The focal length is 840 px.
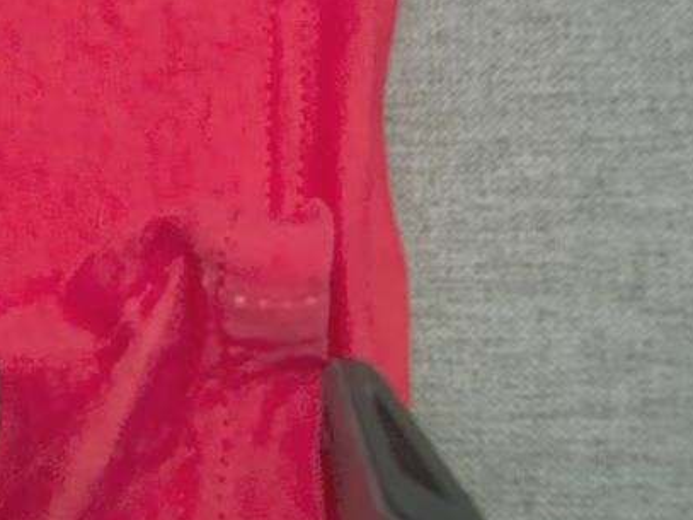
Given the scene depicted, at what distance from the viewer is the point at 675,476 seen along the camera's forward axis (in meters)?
0.114

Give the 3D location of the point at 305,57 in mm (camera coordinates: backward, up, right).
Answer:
(-124, 29, -6)

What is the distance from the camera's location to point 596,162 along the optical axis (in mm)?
124

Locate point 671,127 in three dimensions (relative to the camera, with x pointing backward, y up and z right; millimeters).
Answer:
(-125, 17, 42)

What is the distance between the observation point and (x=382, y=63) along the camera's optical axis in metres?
0.126

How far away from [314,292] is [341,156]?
0.025m

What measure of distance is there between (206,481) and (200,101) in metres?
0.056

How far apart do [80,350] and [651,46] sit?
0.290 feet

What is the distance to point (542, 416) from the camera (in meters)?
0.115

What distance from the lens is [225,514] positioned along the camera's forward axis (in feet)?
0.332

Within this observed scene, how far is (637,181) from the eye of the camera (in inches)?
4.85

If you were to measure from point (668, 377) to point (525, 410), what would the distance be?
1.8 cm

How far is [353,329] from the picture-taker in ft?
0.364

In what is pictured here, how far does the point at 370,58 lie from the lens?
12.3 centimetres

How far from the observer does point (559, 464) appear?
11.4 centimetres

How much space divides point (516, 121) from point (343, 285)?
0.035 metres

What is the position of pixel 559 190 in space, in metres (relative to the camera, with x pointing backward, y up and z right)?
(-0.123, 0.009, 0.027)
